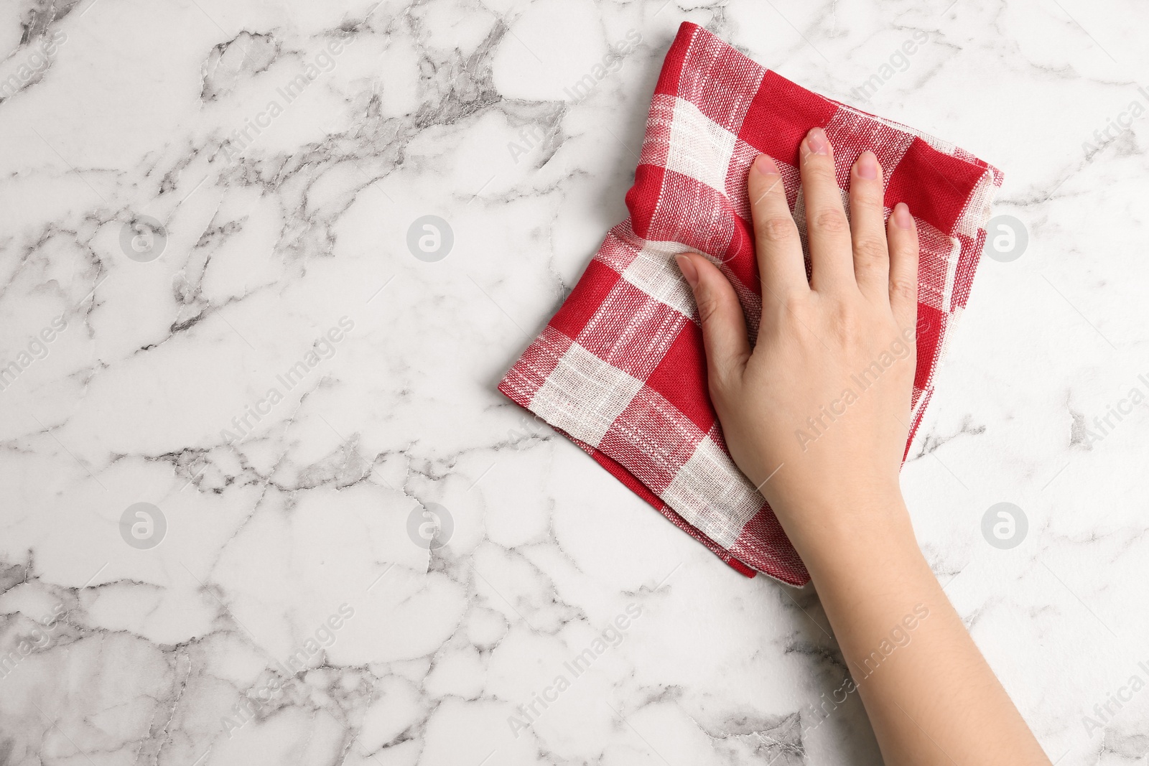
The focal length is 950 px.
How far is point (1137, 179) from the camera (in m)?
0.42
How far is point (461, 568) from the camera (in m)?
0.40
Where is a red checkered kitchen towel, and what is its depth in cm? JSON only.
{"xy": [650, 304], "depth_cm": 38.7}
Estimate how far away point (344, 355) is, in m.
0.41
